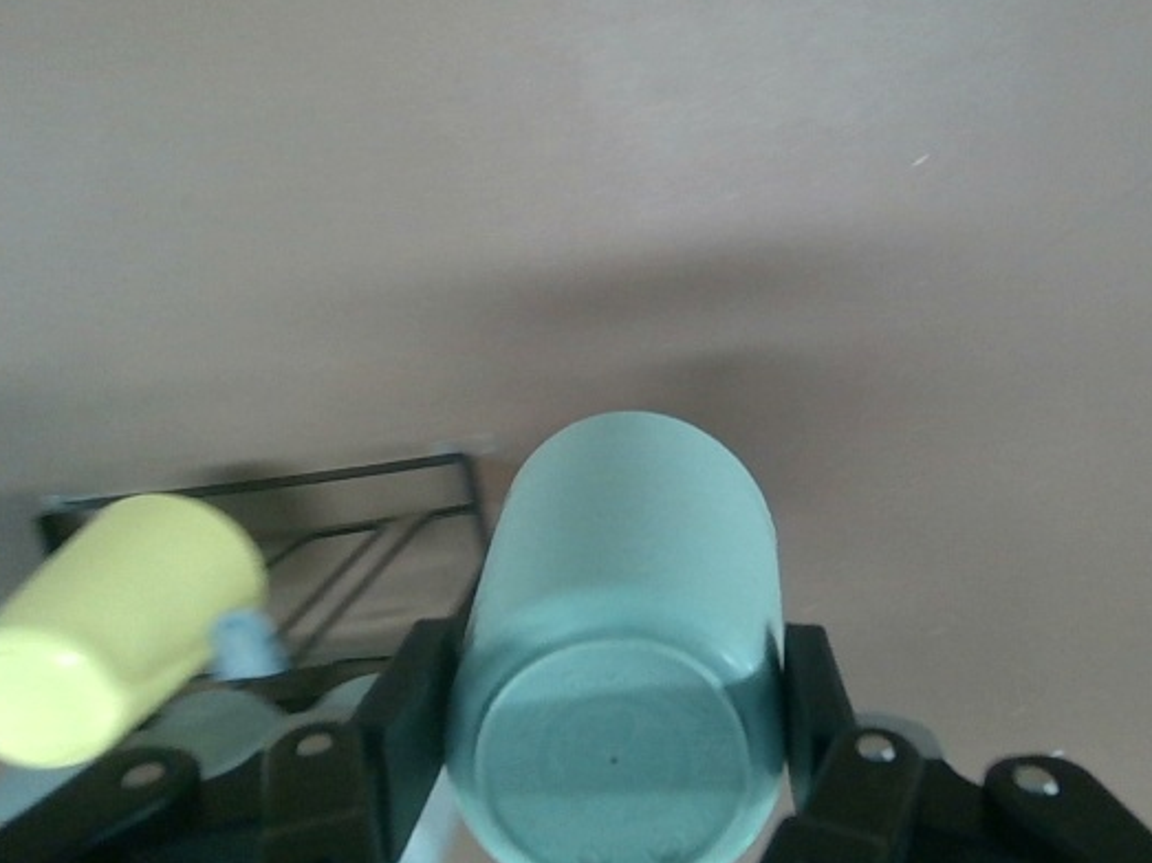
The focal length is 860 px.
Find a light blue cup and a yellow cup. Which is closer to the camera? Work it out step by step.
Light blue cup: pixel (615, 727), depth ≈ 13.2 cm
Yellow cup: pixel (100, 637), depth ≈ 27.5 cm
Compare the depths: 13.2 < 27.5
Answer: light blue cup
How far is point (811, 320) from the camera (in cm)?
40.6
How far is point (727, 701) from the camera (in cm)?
13.1
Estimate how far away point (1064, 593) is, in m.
0.433
